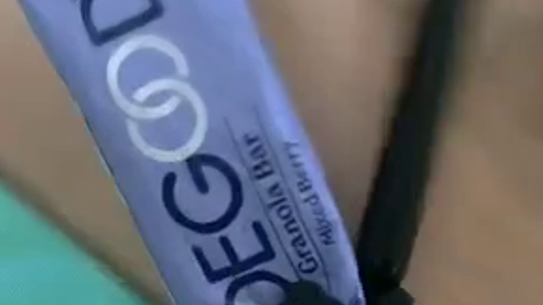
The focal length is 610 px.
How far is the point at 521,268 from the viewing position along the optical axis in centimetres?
9.2

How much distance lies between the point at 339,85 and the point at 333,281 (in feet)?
0.10

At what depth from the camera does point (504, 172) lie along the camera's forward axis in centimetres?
9.4

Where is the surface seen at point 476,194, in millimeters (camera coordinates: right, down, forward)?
(32, 7, 95)

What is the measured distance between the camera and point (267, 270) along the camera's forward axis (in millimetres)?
95

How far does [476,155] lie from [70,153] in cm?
6.9

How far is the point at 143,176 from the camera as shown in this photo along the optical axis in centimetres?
10.0

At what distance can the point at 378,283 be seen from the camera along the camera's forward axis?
0.307ft

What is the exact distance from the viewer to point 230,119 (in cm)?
9.8

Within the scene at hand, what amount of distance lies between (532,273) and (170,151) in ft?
0.20

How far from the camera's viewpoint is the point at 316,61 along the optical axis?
102 millimetres

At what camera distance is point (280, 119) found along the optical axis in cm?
9.8

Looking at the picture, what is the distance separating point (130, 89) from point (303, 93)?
0.03 m

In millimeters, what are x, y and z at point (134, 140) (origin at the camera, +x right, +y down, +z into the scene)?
(-22, -2, 100)

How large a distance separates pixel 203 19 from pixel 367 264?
0.05 meters

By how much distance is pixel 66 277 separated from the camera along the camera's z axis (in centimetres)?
10.6

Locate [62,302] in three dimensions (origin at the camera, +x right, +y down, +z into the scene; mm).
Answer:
(-36, 26, 105)
